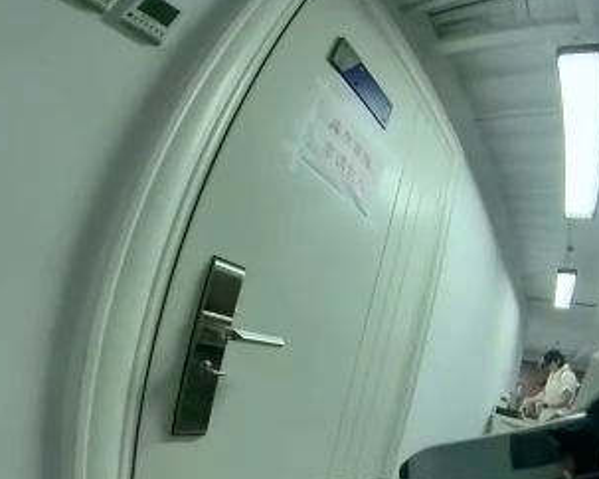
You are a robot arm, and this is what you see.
- Depth to the spot at column 143, row 353, please. Use cm. No need to be exact.
- Around 43 cm
- At which pixel can you see a paper notice, and how far away, in cm?
- column 341, row 153, 77 cm
